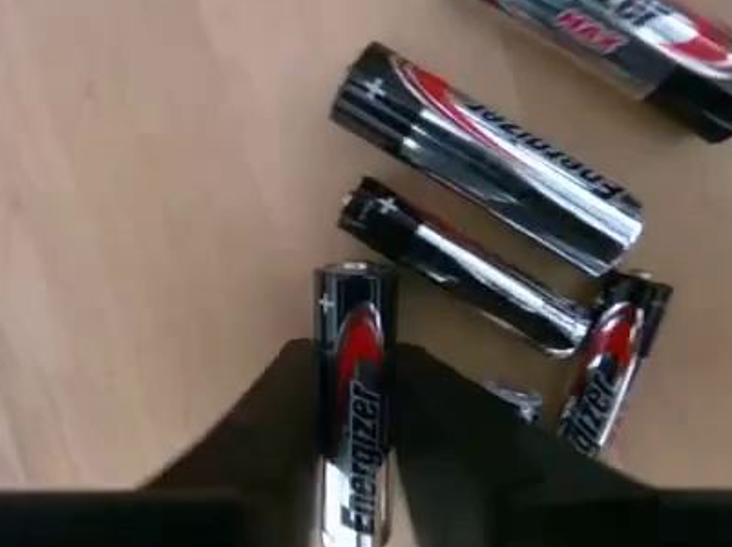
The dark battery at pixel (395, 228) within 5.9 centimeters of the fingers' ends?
Yes.
